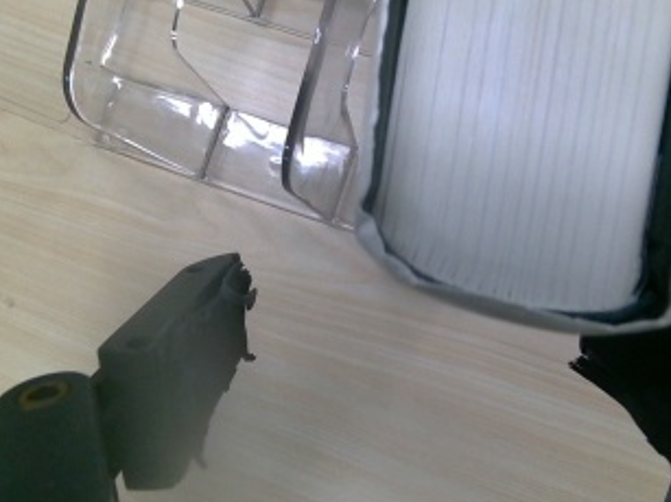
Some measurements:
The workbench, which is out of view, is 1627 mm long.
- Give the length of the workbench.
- The workbench is 1627 mm long.
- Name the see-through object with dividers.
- A clear plastic organizer
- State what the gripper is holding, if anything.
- It isn't holding anything
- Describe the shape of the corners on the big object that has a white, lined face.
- Its lower corners are rounded.
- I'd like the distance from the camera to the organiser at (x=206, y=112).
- About 11.4 inches from the camera.
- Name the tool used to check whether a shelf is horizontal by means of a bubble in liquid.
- A spirit level
